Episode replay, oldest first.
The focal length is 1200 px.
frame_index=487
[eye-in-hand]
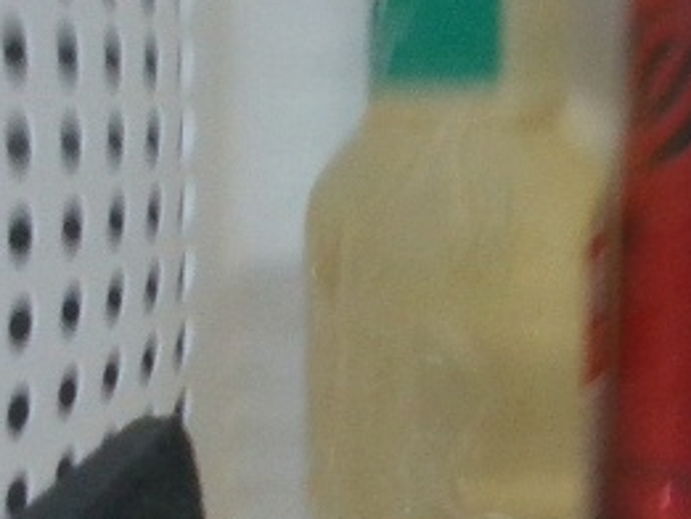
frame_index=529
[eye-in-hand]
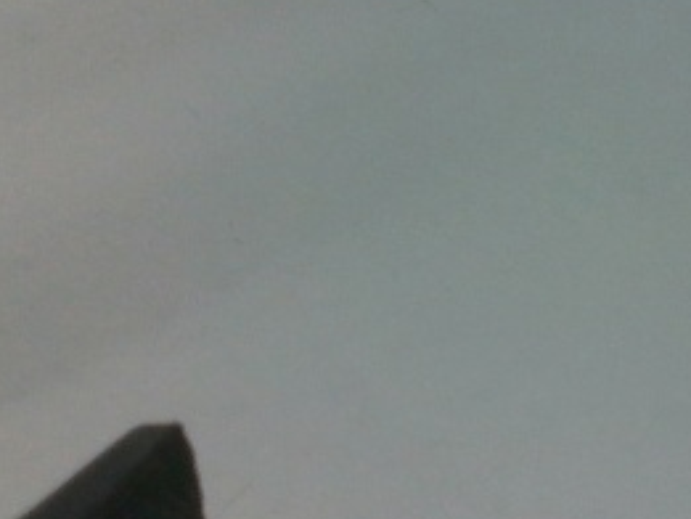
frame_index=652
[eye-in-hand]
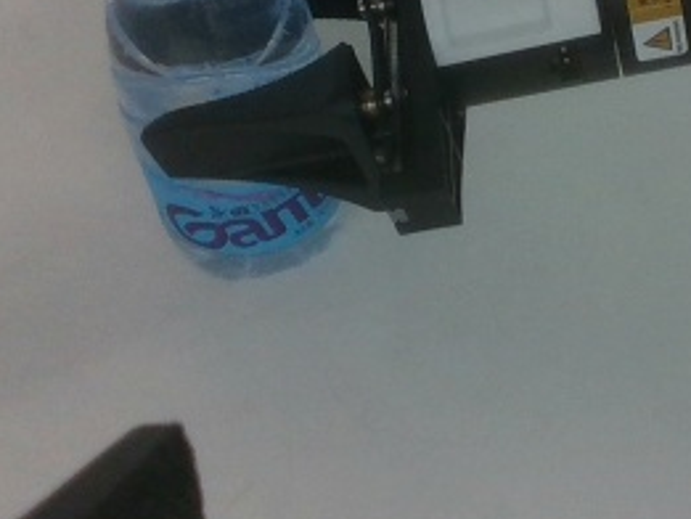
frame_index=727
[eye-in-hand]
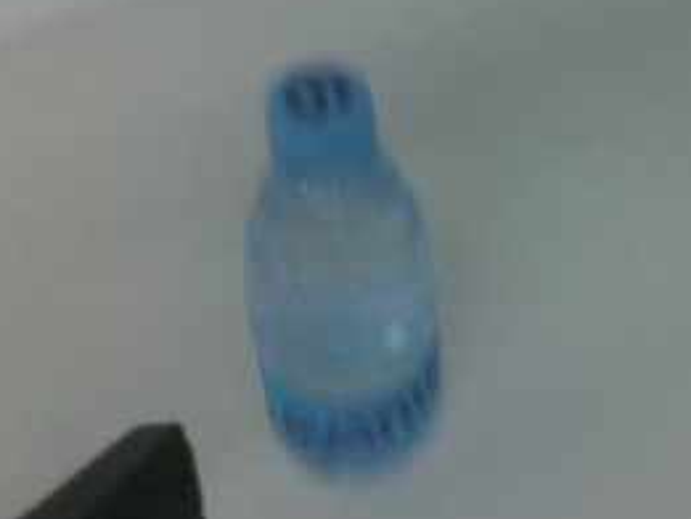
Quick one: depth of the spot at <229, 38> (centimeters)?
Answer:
Close to 63.3 centimeters.
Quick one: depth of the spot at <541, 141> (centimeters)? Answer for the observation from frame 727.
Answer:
Somewhere near 56.5 centimeters.
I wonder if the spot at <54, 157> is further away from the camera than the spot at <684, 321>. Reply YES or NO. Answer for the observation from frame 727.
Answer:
YES.
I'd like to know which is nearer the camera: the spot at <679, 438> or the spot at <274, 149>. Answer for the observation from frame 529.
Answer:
Pretty sure it's the spot at <679, 438>.
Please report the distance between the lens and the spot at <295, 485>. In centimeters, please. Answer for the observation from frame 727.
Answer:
Somewhere near 45.8 centimeters.
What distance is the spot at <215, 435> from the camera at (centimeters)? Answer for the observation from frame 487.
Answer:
About 29.5 centimeters.
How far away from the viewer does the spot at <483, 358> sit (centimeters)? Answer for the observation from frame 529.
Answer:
Looks like 42.8 centimeters.
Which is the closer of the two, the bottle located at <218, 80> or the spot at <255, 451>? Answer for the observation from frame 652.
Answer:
Should be the bottle located at <218, 80>.
